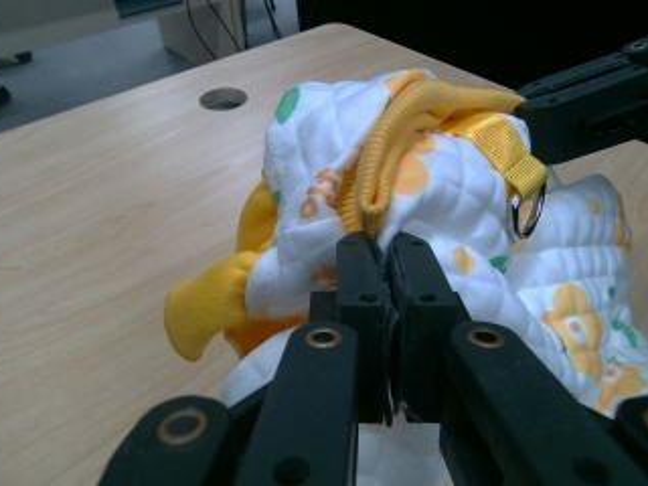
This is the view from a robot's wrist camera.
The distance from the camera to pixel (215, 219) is 33.1 cm.
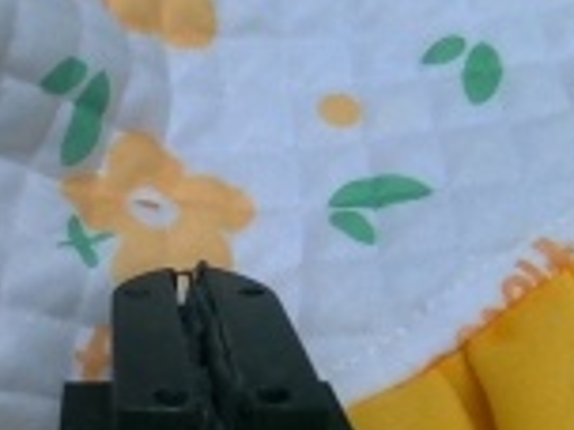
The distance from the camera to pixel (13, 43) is 10.8 cm.
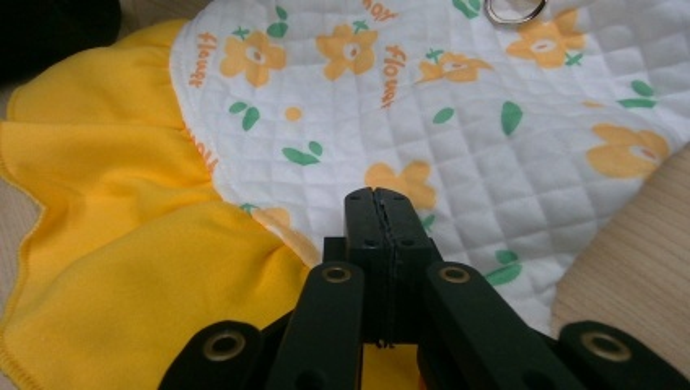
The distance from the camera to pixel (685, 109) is 12.3 cm.
